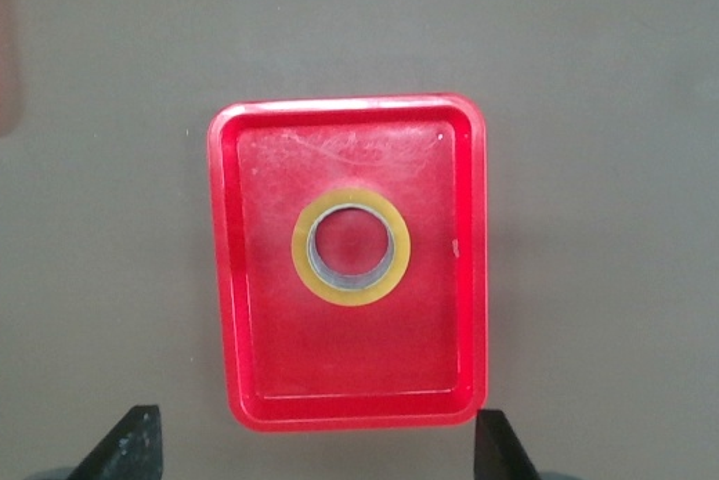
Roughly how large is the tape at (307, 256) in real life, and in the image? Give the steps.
Physical span: about 11.6 cm
Edge pixels: (351, 187), (351, 306)
Span in the image = 306 - 187 = 119 px
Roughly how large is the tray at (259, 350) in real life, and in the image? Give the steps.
Physical span: about 33.4 cm
Edge pixels: (345, 99), (358, 428)
Span in the image = sqrt((358 - 345)^2 + (428 - 99)^2) = 329 px
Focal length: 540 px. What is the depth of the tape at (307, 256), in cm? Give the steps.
Distance from the camera = focal length * physical span / span in the image = 540 * 11.6 / 119 = 52.6 cm
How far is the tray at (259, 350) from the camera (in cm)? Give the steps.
Distance from the camera = focal length * physical span / span in the image = 540 * 33.4 / 329 = 54.8 cm
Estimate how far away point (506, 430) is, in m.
0.131
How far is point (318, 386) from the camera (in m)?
0.574
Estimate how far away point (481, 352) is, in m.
0.548
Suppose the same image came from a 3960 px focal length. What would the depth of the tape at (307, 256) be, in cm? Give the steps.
Distance from the camera = focal length * physical span / span in the image = 3960 * 11.6 / 119 = 386.0 cm
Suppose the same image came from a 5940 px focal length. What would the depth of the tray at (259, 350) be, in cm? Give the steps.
Distance from the camera = focal length * physical span / span in the image = 5940 * 33.4 / 329 = 603.0 cm
